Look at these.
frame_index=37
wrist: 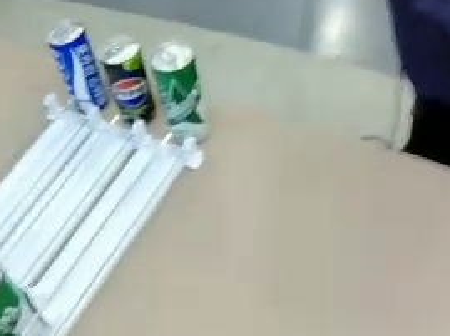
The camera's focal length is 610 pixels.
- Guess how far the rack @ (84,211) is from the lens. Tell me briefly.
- Around 718 millimetres.
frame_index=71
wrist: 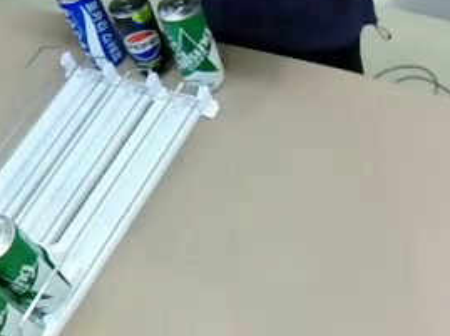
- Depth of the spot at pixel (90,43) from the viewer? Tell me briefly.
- Approximately 797 millimetres.
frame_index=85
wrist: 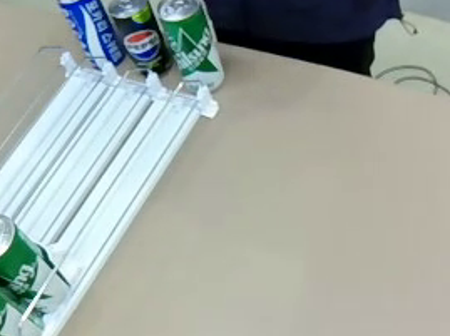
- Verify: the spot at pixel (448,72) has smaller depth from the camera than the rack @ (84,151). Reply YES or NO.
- NO
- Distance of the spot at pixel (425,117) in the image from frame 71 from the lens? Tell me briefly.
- Around 678 millimetres.
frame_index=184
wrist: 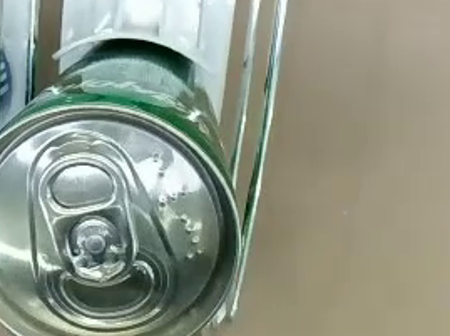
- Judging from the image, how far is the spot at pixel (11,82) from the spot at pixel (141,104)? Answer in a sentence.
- It's about 135 millimetres.
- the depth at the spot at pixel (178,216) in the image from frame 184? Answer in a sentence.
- I'd estimate 106 millimetres.
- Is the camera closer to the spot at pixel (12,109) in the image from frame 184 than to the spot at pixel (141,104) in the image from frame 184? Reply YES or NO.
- NO
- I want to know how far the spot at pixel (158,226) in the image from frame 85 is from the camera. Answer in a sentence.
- That's 671 millimetres.
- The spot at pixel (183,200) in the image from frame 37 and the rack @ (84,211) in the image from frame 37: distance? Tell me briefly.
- 120 millimetres
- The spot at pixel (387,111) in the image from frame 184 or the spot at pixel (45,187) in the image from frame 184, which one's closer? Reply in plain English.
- Going with the spot at pixel (45,187) in the image from frame 184.
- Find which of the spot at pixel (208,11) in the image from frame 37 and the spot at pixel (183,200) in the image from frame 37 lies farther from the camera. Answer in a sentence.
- The spot at pixel (208,11) in the image from frame 37 is deeper.
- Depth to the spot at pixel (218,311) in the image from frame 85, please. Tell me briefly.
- 601 millimetres, roughly.
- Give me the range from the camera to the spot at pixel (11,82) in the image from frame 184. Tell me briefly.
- About 221 millimetres.
